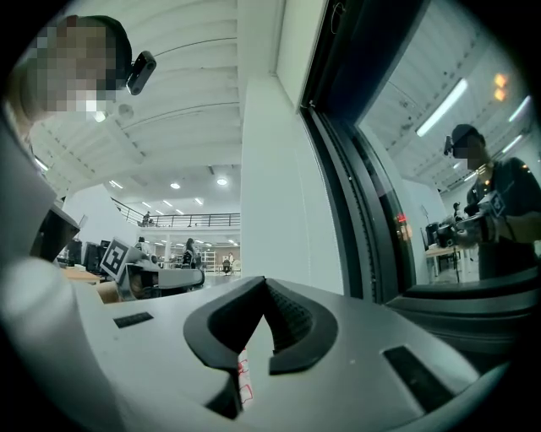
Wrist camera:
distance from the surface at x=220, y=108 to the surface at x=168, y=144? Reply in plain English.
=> A string stretched from the surface at x=220, y=108 to the surface at x=168, y=144 would measure 981 mm.
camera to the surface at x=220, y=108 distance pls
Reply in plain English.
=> From the lens, the surface at x=220, y=108 is about 1153 mm away.
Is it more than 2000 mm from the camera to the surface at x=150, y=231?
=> Yes.
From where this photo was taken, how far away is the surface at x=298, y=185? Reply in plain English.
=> The surface at x=298, y=185 has a depth from the camera of 359 mm.
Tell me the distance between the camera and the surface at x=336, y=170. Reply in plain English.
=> Relative to the camera, the surface at x=336, y=170 sits at a depth of 340 mm.
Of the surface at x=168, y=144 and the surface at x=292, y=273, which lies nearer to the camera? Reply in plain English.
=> Between the surface at x=292, y=273 and the surface at x=168, y=144, the nearer to the camera turns out to be the surface at x=292, y=273.
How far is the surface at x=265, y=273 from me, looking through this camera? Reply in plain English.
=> Along the camera's viewing axis, the surface at x=265, y=273 is 275 mm out.
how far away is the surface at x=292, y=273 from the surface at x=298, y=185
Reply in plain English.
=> The surface at x=298, y=185 and the surface at x=292, y=273 are 240 mm apart.
